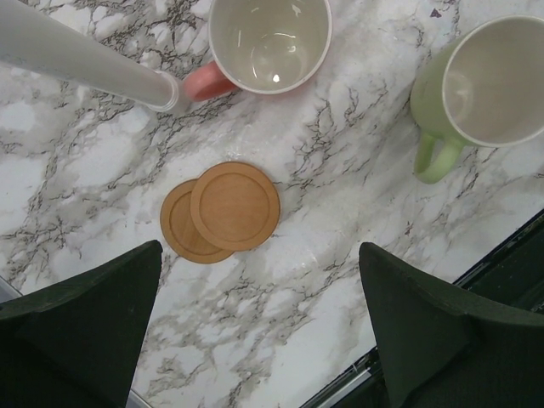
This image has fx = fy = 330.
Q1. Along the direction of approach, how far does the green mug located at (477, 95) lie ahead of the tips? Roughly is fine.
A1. 18 centimetres

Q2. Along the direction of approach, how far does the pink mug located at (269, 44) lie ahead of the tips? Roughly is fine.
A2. 23 centimetres

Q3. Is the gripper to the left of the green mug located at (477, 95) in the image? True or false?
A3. true

